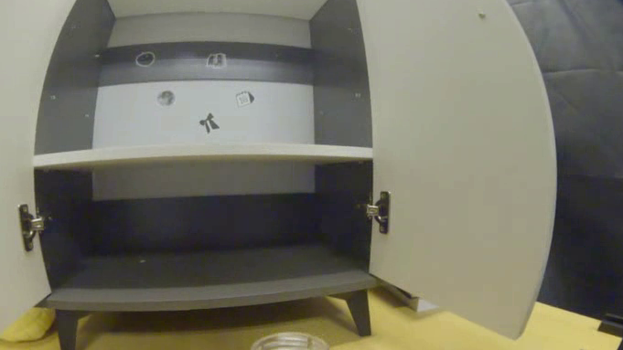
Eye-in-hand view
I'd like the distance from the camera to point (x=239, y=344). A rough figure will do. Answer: About 37cm
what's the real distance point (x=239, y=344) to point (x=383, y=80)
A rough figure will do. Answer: About 50cm
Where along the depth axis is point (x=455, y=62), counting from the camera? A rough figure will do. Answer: About 27cm
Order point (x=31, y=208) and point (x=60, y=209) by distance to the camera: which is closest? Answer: Point (x=31, y=208)
